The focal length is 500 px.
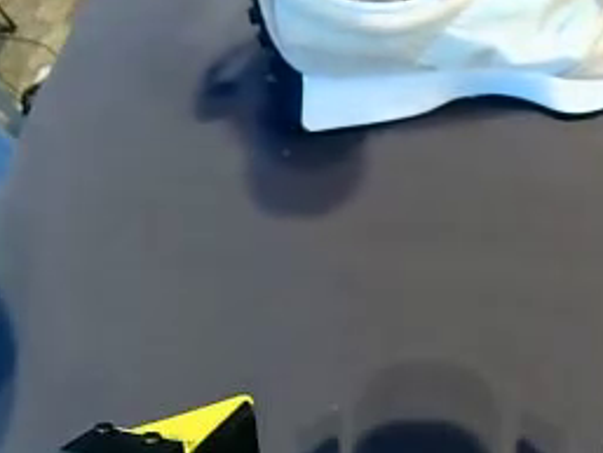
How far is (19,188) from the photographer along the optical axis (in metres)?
0.338

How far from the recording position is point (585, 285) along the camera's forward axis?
217 mm

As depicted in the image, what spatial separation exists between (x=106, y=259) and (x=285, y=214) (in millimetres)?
119

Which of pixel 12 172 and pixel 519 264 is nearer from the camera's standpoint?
pixel 519 264

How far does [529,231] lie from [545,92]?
7.8 cm

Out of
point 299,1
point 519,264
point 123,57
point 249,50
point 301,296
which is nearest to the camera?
point 299,1

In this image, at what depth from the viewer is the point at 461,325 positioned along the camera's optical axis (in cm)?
22.7

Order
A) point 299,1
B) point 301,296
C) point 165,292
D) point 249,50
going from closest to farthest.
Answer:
point 299,1, point 301,296, point 165,292, point 249,50

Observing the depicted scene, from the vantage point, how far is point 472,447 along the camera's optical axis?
0.674 feet

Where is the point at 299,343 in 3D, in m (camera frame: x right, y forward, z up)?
(-0.003, 0.245, -0.059)

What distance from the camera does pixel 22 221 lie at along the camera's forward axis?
12.83 inches

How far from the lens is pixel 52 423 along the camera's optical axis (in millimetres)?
265

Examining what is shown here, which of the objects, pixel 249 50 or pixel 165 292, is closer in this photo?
pixel 165 292

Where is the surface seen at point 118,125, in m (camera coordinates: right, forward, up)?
(-0.134, 0.331, 0.069)

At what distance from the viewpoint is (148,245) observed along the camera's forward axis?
0.289m

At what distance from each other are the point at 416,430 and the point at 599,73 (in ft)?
0.689

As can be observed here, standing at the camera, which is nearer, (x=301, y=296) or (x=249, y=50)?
(x=301, y=296)

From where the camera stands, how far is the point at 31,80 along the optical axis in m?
1.611

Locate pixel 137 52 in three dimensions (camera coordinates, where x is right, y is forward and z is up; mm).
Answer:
(-135, 356, 131)

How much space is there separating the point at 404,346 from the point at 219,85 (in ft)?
0.673

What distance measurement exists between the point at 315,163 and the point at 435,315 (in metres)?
0.109

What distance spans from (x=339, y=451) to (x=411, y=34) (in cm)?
19.9

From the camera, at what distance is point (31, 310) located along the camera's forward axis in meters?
0.297
